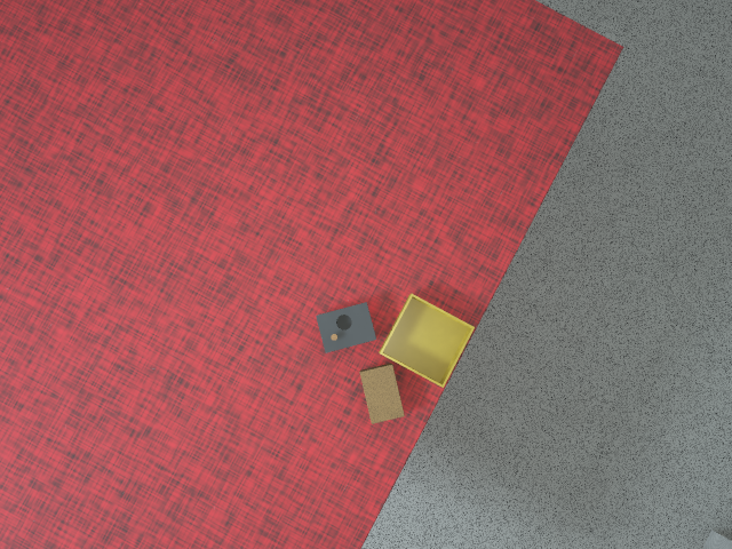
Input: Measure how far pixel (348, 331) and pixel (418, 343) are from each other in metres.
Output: 0.139m.
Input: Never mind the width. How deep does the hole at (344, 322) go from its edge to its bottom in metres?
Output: 0.016m.
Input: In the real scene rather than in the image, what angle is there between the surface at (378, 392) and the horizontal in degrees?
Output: 0°.
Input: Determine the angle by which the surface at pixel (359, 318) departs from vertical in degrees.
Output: 90°.
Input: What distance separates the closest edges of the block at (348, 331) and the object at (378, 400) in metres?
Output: 0.049m.
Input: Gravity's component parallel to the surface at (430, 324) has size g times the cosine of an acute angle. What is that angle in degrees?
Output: 90°.
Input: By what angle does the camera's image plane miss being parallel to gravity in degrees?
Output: 86°.
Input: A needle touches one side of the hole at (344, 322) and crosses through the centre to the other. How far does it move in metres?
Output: 0.028m.
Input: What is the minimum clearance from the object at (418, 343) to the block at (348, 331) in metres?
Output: 0.017m.
